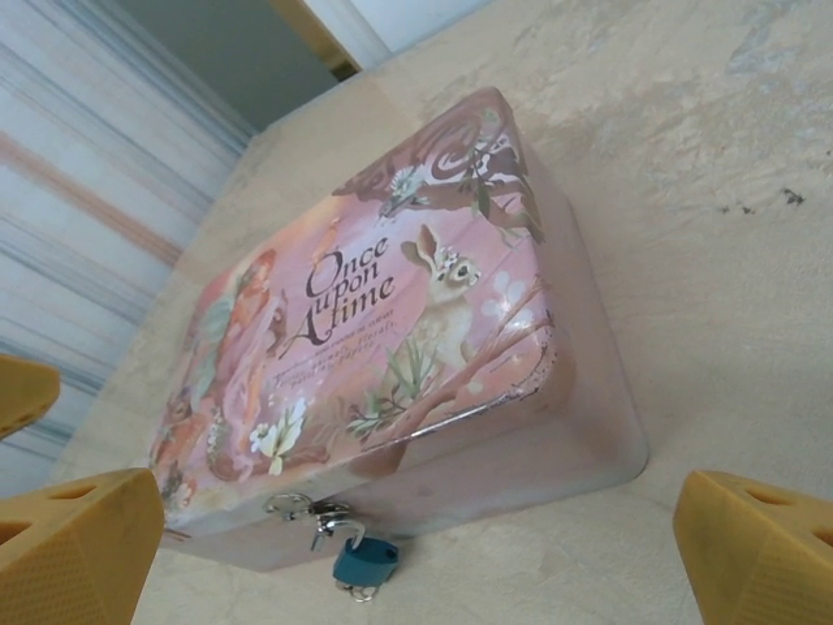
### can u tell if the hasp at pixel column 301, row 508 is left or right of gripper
Left.

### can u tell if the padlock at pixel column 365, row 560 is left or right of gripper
Left.

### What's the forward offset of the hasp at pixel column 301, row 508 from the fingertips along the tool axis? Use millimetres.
76 millimetres.

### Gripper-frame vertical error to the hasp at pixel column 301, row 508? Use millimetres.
84 millimetres down.

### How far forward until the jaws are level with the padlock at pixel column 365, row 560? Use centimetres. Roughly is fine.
8 centimetres.

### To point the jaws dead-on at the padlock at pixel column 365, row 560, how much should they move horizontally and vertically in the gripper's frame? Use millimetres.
25 millimetres left, 124 millimetres down.

